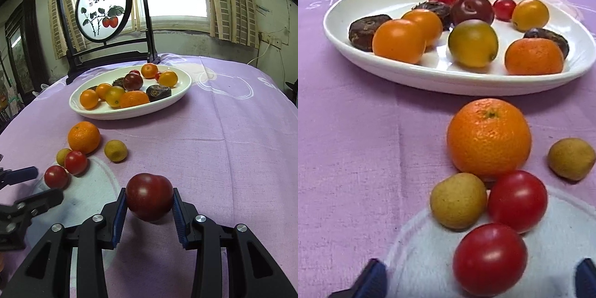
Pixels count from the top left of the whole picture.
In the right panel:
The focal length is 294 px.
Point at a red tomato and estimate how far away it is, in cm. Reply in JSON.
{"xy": [489, 258], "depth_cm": 11.2}
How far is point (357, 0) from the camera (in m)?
0.245
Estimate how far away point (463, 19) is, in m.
0.235
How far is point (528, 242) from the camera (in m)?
0.147
